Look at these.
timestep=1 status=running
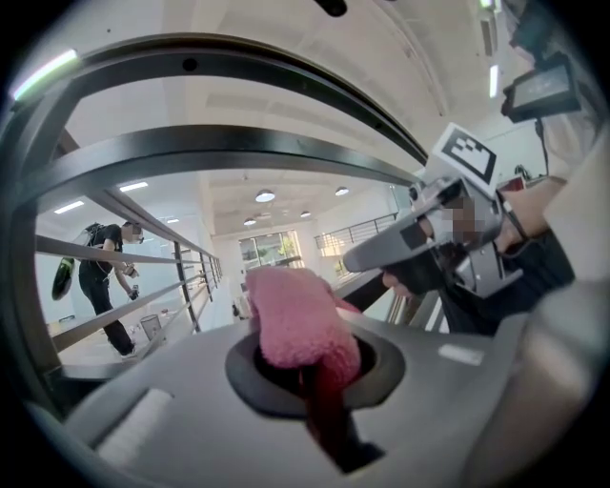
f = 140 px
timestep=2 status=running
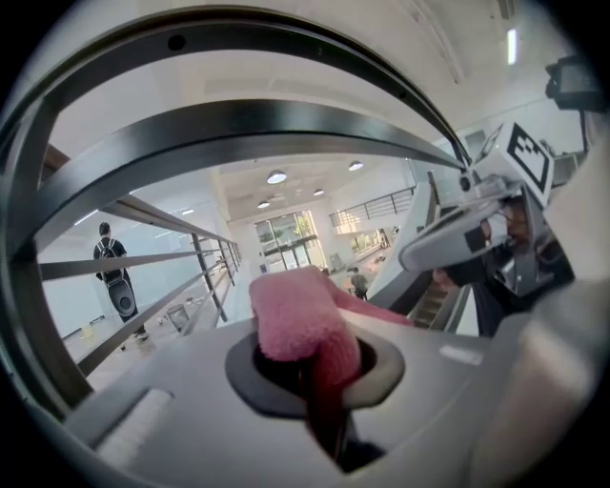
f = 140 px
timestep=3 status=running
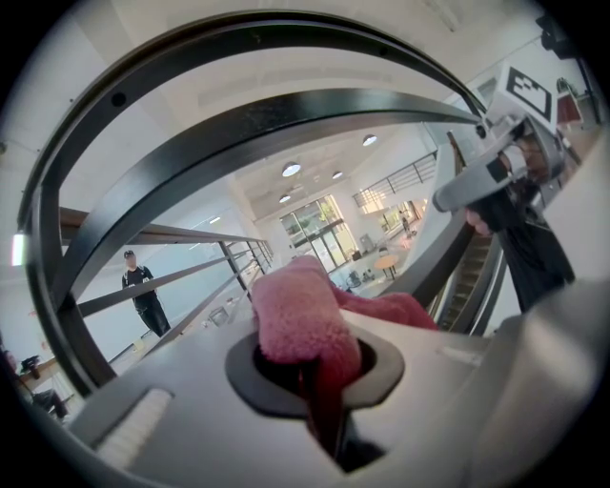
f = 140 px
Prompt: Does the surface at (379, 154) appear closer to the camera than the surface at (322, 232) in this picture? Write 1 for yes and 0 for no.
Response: 1

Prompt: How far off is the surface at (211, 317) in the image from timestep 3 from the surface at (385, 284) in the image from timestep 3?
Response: Straight line: 550.1 centimetres.

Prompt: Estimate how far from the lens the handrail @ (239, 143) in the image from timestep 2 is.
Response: Maybe 7.3 centimetres.

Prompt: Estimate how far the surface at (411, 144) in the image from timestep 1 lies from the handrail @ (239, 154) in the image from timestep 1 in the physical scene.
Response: roughly 67.9 centimetres

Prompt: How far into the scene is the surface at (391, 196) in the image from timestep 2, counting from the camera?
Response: Close to 499.4 centimetres.

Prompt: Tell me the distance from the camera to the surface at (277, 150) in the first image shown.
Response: 12.0 centimetres or so.

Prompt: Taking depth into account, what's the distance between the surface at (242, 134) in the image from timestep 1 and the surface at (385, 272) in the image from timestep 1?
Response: The distance is about 19.8 centimetres.

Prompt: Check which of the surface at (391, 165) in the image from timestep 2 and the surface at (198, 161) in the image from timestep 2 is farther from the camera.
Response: The surface at (391, 165) in the image from timestep 2 sits farther back.

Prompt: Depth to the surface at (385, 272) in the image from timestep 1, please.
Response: Roughly 14.5 centimetres from the viewpoint.

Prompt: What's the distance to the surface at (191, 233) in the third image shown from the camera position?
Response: 69.8 centimetres from the camera.

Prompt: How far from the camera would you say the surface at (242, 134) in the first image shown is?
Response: Roughly 10.4 centimetres.

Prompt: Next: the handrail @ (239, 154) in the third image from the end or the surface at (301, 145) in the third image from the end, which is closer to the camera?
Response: Going with the handrail @ (239, 154) in the third image from the end.

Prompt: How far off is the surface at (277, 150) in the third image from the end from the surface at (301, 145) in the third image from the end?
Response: Just about 3.2 centimetres.

